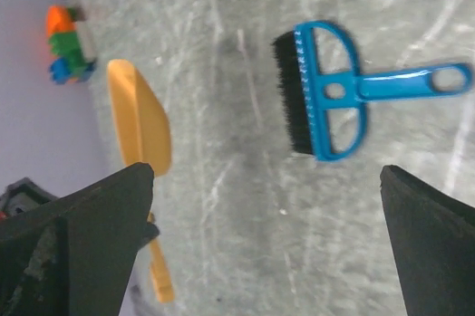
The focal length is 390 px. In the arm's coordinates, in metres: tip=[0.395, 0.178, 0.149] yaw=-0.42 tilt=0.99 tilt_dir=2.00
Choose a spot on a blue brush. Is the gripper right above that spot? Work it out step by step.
Blue brush: pixel (407, 83)
Where the gripper would land: (443, 110)
Offset right in the image ≈ -0.023 m
Offset up in the image ≈ 0.013 m
Image right, in the arm's axes = (cos(yaw), sin(yaw)) = (cos(-0.42), sin(-0.42)) = (0.913, -0.408)
Image up, in the arm's axes = (-sin(yaw), cos(yaw)) = (0.408, 0.913)
Move = offset right · image right + offset up · image up = -0.023 · (0.913, -0.408) + 0.013 · (0.408, 0.913) = (-0.016, 0.021) m
Goal = tip + move = (0.395, 0.178) + (-0.016, 0.021) = (0.379, 0.199) m
Length of the move = √((-0.016)² + 0.021²) = 0.026 m
Lined up (within 0.02 m)? 0.026 ≥ 0.02, so no
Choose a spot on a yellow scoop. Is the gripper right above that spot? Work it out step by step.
Yellow scoop: pixel (140, 119)
Where the gripper would land: (443, 110)
Offset right in the image ≈ -0.184 m
Offset up in the image ≈ -0.024 m
Image right, in the arm's axes = (cos(yaw), sin(yaw)) = (cos(-0.42), sin(-0.42)) = (0.913, -0.408)
Image up, in the arm's axes = (-sin(yaw), cos(yaw)) = (0.408, 0.913)
Move = offset right · image right + offset up · image up = -0.184 · (0.913, -0.408) + (-0.024) · (0.408, 0.913) = (-0.178, 0.053) m
Goal = tip + move = (0.395, 0.178) + (-0.178, 0.053) = (0.217, 0.231) m
Length of the move = √((-0.178)² + 0.053²) = 0.186 m
Lined up (within 0.02 m)? 0.186 ≥ 0.02, so no
